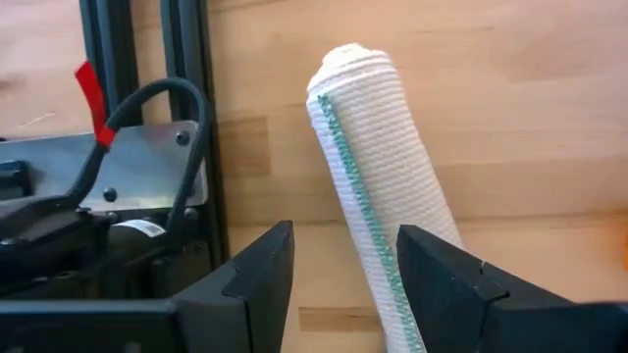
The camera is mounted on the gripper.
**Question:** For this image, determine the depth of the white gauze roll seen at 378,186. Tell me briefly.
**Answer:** Maybe 0.150 m.

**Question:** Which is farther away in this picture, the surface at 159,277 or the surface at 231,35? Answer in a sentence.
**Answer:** The surface at 231,35 is deeper.

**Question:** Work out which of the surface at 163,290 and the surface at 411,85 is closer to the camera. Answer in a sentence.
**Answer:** The surface at 163,290 is nearer the lens.

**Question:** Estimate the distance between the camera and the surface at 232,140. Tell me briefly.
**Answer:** Estimated at 0.218 m.

